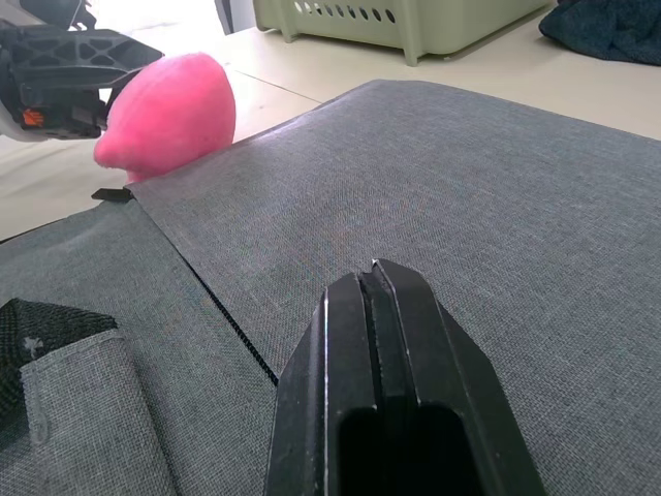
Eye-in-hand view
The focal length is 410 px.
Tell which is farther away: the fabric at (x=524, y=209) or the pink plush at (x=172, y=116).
The pink plush lies farther out.
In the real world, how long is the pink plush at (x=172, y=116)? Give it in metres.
My estimate is 0.078 metres.
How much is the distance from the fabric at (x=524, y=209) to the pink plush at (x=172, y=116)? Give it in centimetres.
About 17.6 centimetres apart.
